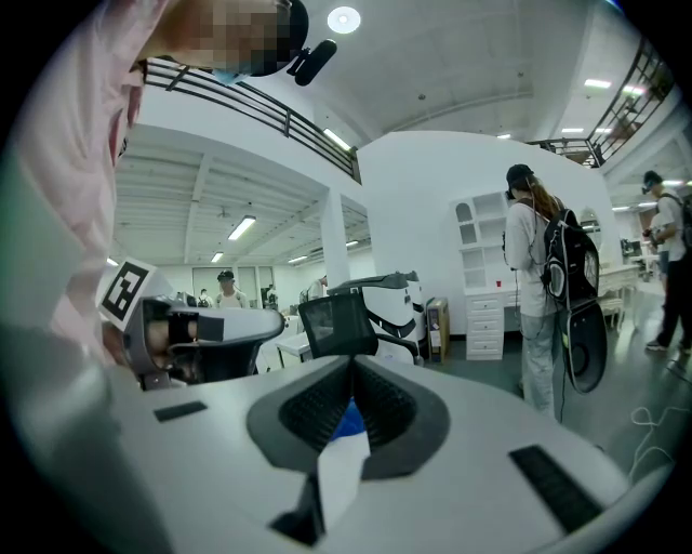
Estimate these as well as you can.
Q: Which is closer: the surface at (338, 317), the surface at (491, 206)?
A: The surface at (338, 317).
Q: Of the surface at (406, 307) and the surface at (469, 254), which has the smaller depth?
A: The surface at (406, 307).
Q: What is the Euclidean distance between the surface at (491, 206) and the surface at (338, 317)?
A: Approximately 7 feet.
